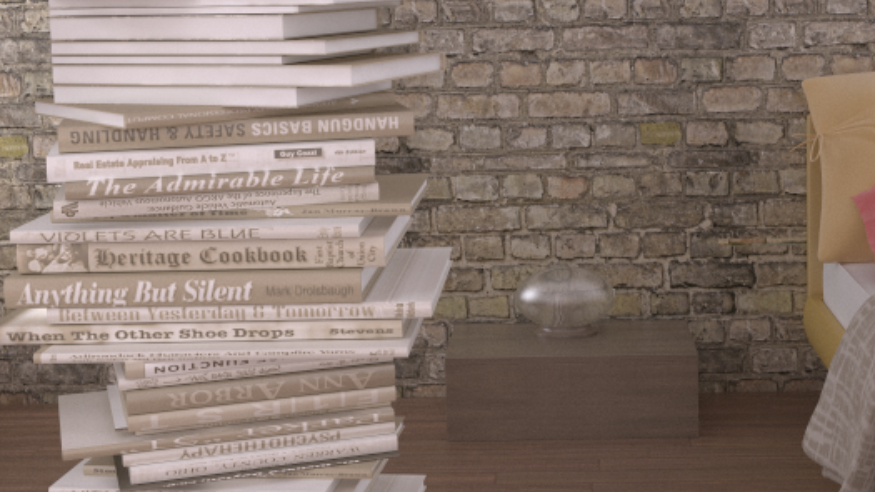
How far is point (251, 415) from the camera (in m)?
2.36
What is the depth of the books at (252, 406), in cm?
234.4
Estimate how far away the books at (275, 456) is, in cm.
235.2
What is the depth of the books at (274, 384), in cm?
234.1
